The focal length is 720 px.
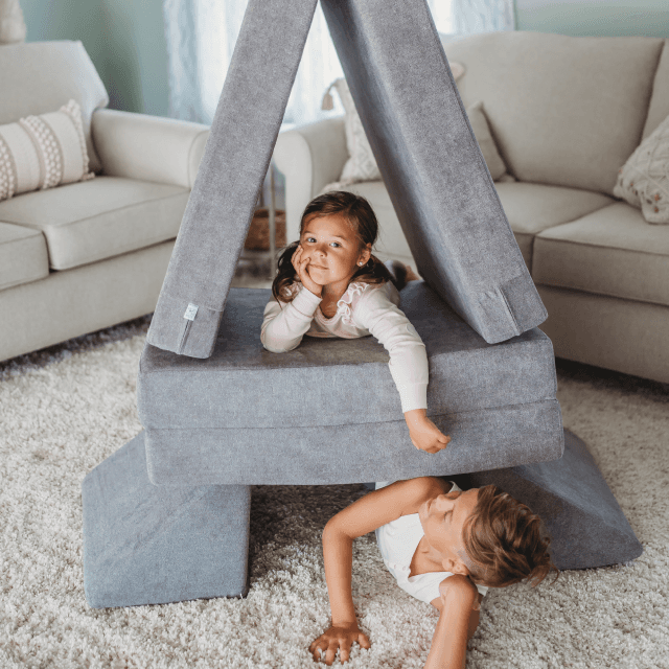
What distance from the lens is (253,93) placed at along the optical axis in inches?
43.5

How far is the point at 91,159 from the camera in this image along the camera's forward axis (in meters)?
2.88

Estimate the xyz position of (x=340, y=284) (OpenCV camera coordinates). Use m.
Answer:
(0.01, -0.10, 1.39)

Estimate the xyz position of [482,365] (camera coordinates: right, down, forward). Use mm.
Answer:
(255, 53, 1250)

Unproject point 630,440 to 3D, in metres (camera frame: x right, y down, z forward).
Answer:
(0.76, 0.27, 1.87)

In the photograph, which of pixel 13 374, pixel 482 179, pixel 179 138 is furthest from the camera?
pixel 179 138

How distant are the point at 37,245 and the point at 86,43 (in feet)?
7.08

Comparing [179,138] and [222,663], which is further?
[179,138]

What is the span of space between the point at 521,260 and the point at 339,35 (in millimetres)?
599

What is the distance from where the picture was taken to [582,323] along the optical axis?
209 cm

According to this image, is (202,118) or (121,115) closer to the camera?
(121,115)

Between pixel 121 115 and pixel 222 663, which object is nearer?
pixel 222 663

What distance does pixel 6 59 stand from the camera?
2723 millimetres

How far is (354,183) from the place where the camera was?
268cm

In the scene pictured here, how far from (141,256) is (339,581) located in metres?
1.55

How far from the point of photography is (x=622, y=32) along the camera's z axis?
2828 mm

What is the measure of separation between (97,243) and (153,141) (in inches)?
23.7

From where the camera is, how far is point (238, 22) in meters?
3.54

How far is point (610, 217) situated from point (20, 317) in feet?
5.97

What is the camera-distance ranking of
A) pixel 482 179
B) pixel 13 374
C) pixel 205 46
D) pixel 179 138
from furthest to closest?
pixel 205 46
pixel 179 138
pixel 13 374
pixel 482 179

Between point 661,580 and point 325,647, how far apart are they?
0.66 m

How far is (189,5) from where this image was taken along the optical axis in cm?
365

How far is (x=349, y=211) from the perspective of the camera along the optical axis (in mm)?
1344
